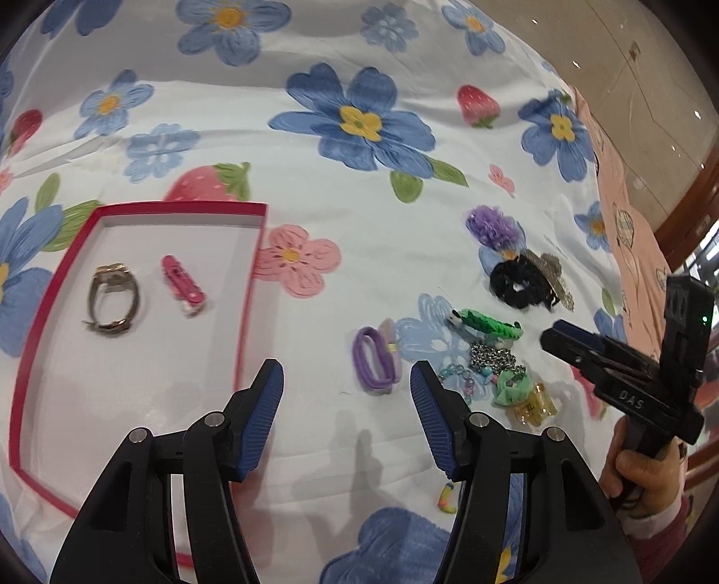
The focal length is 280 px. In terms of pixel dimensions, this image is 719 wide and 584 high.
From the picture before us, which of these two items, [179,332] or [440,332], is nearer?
[179,332]

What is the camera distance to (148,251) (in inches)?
8.46

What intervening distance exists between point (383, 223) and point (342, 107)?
0.25m

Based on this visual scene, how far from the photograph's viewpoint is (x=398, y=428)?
183mm

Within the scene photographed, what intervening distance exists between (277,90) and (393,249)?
0.33 metres

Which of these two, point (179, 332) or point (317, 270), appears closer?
point (179, 332)

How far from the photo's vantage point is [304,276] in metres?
0.24

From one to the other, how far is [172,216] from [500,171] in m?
0.59

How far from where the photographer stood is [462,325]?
25.1 centimetres

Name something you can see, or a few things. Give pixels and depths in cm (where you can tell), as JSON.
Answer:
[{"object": "red tray", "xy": [246, 280]}, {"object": "watch", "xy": [113, 300], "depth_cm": 18.0}, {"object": "flower-print bed", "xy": [315, 54]}]

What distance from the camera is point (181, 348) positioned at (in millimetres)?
178

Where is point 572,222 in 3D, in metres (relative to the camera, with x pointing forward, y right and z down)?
(0.459, 0.513, -0.167)

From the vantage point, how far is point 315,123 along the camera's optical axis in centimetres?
36.3

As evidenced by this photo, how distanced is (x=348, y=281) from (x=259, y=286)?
0.253 ft

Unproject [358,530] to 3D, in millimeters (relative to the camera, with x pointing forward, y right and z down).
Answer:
(131, 8, 151)

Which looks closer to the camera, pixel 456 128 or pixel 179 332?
pixel 179 332

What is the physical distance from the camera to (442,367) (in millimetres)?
223

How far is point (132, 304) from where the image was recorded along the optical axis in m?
0.18
